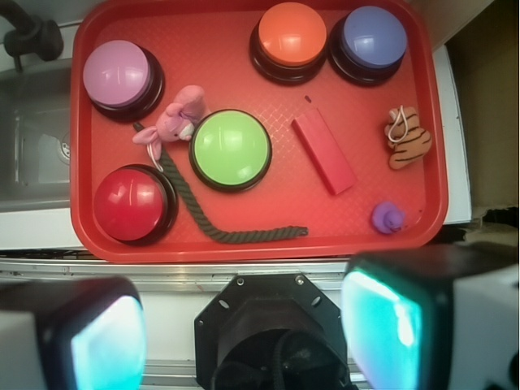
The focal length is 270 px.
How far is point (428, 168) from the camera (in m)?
0.30
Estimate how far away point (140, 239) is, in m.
0.30
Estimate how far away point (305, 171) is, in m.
0.31
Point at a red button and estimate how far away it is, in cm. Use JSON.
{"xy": [132, 203], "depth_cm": 28.4}
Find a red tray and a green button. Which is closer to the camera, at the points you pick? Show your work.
Red tray: at (243, 244), depth ≈ 30.7 cm
Green button: at (231, 148), depth ≈ 27.5 cm
Comparison: 27.5 < 30.7
Answer: green button
